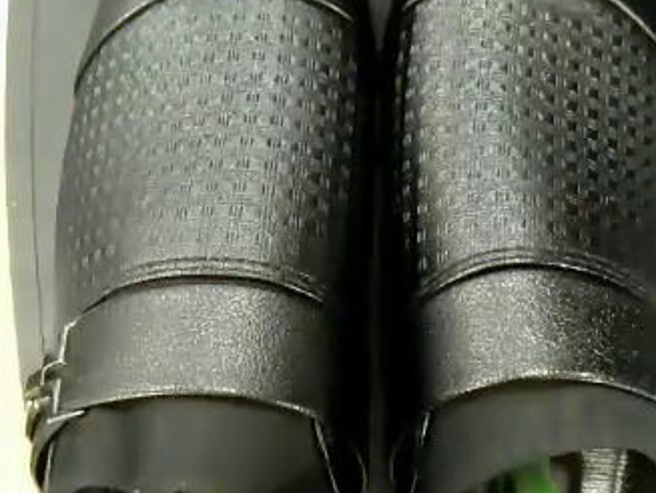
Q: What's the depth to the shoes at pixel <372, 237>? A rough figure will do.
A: 0.16m
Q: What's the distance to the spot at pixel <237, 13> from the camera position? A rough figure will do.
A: 0.16m
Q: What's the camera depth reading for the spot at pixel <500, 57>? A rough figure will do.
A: 0.15m
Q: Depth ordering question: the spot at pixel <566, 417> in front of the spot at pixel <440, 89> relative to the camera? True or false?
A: true
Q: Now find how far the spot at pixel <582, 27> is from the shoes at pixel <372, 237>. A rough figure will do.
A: 0.07m
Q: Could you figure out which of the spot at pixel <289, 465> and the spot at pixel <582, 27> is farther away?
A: the spot at pixel <582, 27>
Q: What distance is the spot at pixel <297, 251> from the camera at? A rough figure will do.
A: 0.14m
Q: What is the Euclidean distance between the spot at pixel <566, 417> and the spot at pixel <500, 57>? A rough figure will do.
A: 0.08m
